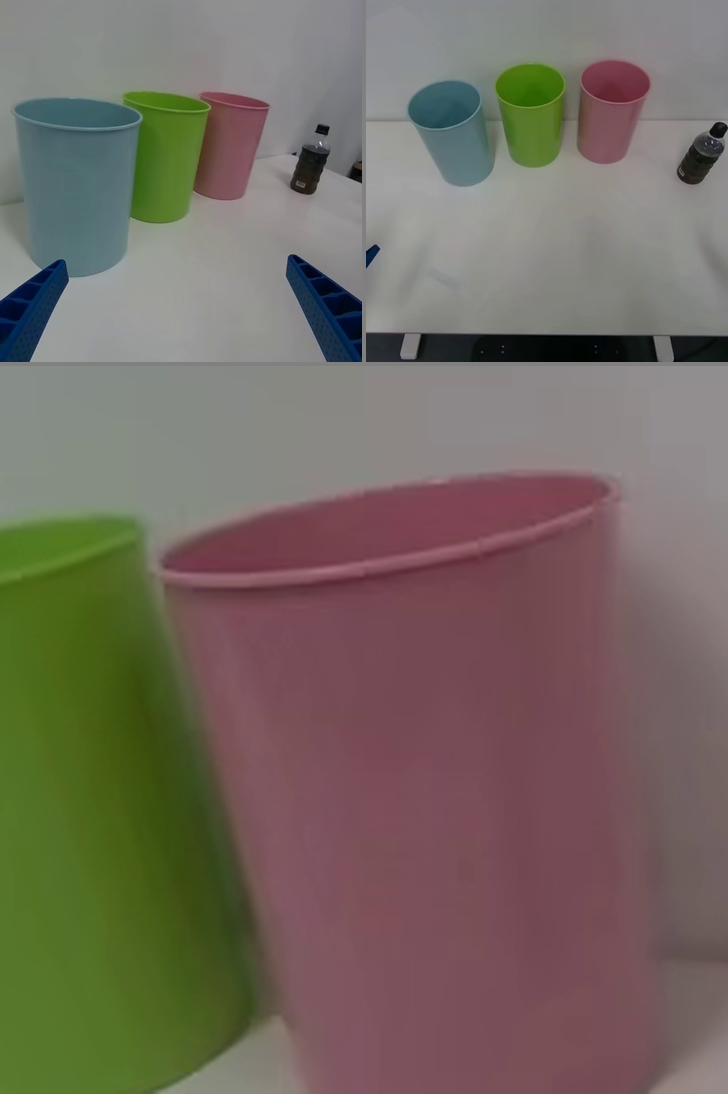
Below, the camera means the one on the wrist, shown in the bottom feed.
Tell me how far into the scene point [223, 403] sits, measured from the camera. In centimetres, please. Around 64.0 centimetres
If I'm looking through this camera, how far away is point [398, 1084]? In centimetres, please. Around 50.2 centimetres
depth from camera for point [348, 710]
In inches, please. Around 17.9 inches
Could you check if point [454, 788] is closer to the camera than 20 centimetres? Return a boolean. False
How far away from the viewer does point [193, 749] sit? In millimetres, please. Around 613 millimetres
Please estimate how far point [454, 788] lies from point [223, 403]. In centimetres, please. Around 25.4 centimetres
